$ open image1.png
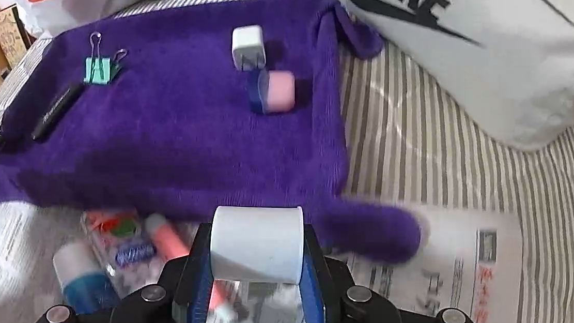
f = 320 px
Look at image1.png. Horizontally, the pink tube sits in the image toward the left.
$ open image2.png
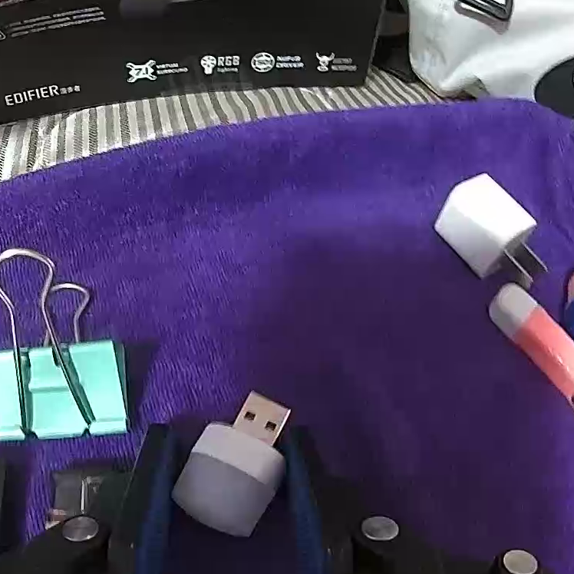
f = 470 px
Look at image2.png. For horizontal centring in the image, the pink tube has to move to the left.
